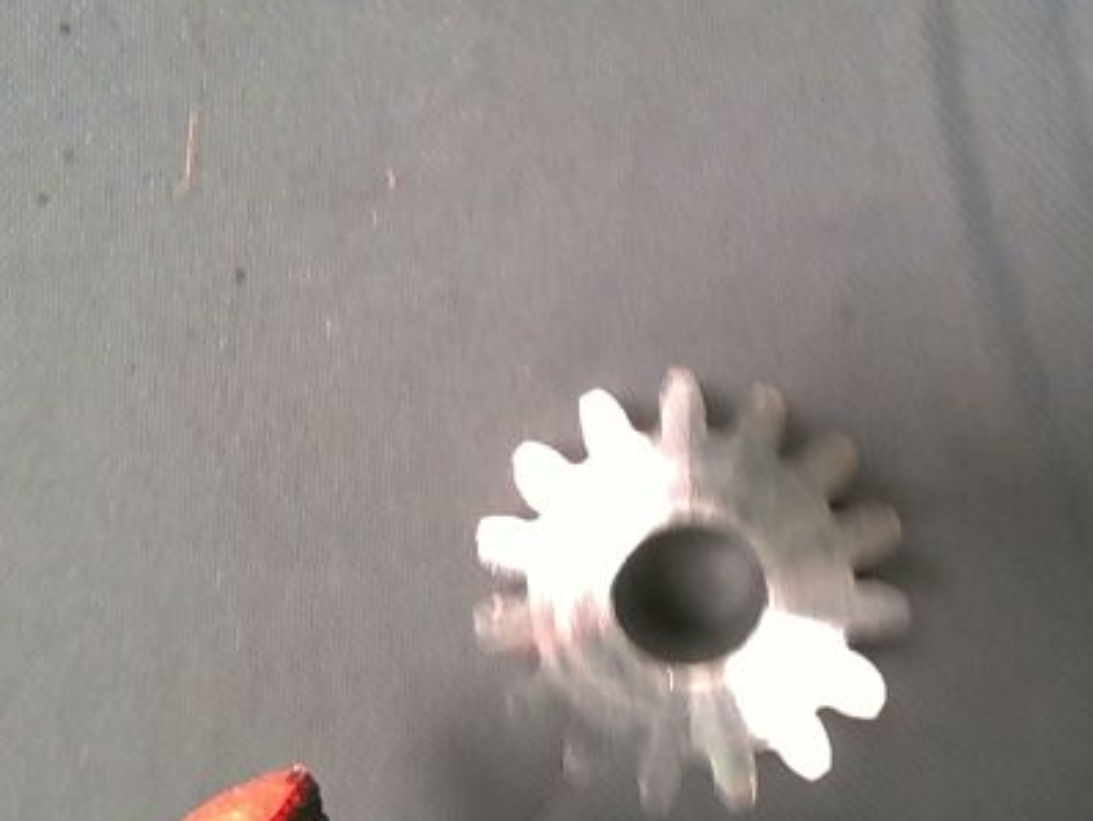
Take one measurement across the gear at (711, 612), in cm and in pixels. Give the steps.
Actual size ≈ 4.4 cm
Endpoints: (580, 415), (819, 773)
Size in pixels = sqrt((819 - 580)^2 + (773 - 415)^2) = 430 px
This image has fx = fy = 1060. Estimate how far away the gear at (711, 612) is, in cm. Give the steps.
Depth = focal length * actual size / size in pixels = 1060 * 4.4 / 430 = 10.8 cm
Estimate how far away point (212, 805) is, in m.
0.086
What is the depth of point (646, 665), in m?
0.107
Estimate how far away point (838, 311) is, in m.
0.125
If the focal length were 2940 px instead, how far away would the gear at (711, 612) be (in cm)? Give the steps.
Depth = focal length * actual size / size in pixels = 2940 * 4.4 / 430 = 30.1 cm
